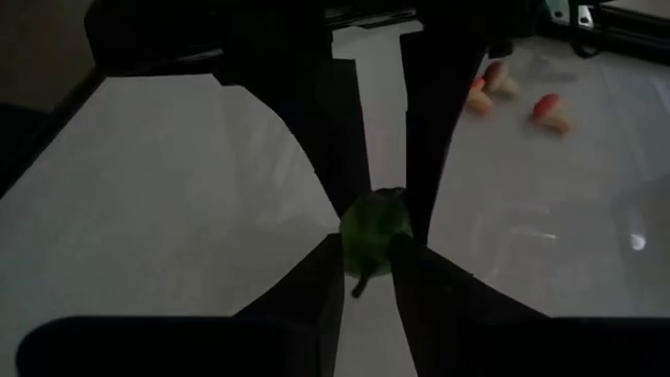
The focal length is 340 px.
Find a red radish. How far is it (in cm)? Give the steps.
Position in the image: (500, 83)
Edges: (501, 62), (501, 91)
Size in the image = 91 − 62 = 29 px
Physical size ≈ 2.8 cm
Depth = focal length × physical size / size in the image = 340 × 2.8 / 29 = 32.8 cm
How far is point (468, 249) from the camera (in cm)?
22.3
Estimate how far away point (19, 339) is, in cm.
16.8
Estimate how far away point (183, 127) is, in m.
0.25
